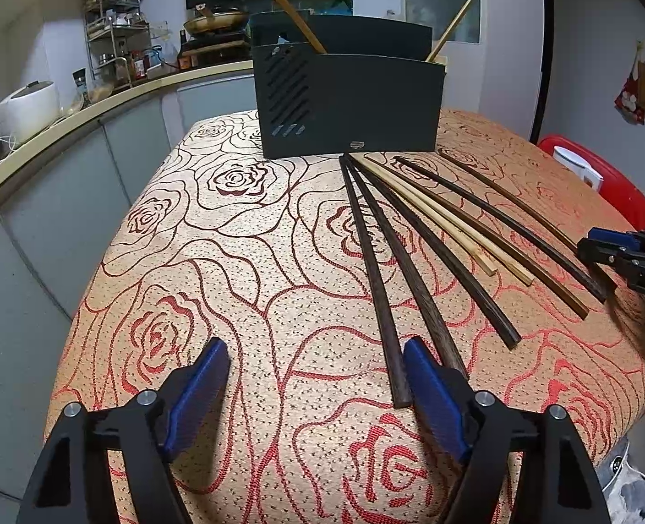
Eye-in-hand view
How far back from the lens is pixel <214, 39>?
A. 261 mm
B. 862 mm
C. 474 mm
B

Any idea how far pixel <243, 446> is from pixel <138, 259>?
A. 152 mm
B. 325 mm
A

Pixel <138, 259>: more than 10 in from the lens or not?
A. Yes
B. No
B

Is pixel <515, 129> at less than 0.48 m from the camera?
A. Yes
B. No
B

